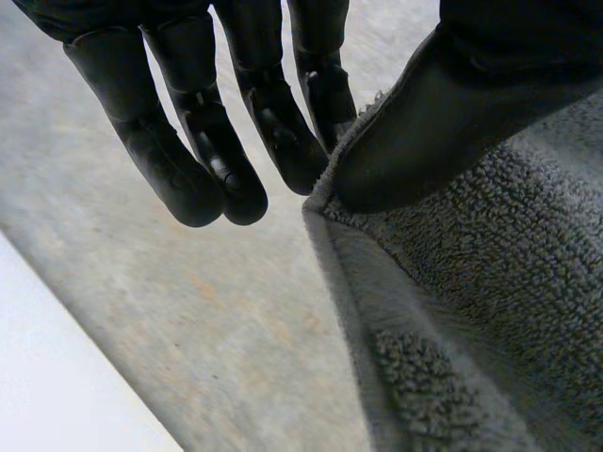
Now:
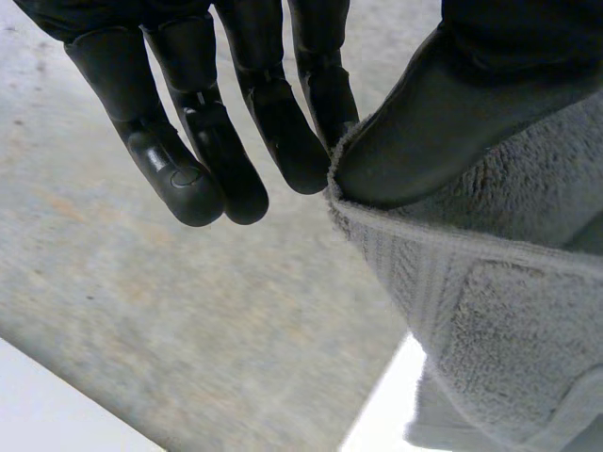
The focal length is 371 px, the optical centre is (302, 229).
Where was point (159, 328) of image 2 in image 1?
[270, 419]
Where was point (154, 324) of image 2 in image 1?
[267, 414]
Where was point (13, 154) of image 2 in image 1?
[174, 238]
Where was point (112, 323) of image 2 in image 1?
[230, 405]
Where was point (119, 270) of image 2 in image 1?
[244, 357]
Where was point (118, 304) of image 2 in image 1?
[238, 389]
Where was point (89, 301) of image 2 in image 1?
[213, 380]
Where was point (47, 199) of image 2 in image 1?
[194, 281]
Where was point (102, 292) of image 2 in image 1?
[226, 374]
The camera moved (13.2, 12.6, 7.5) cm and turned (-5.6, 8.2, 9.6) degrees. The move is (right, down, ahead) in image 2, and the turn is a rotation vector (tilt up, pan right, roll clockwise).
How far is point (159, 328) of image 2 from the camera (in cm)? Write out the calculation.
In image 1: (270, 419)
Lens distortion: small
Corrected for the turn = (270, 419) rotated by (5.6, -8.2, -9.6) degrees = (247, 385)
Parallax in x = 247 − 159 = 88 px
Pixels from centre = 247 − 302 = -55 px
Depth = (focal length × move right − pixels from centre × move ahead) / parallax = (371 × 13.2 − (-55) × 7.5) / 88 = (4897.2 − (-412.5)) / 88 = 5309.7 / 88 = 60.3 cm
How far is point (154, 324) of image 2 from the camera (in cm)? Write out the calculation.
In image 1: (267, 414)
Lens distortion: small
Corrected for the turn = (267, 414) rotated by (5.6, -8.2, -9.6) degrees = (243, 381)
Parallax in x = 243 − 154 = 89 px
Pixels from centre = 243 − 302 = -59 px
Depth = (focal length × move right − pixels from centre × move ahead) / parallax = (371 × 13.2 − (-59) × 7.5) / 89 = (4897.2 − (-442.5)) / 89 = 5339.7 / 89 = 60.0 cm
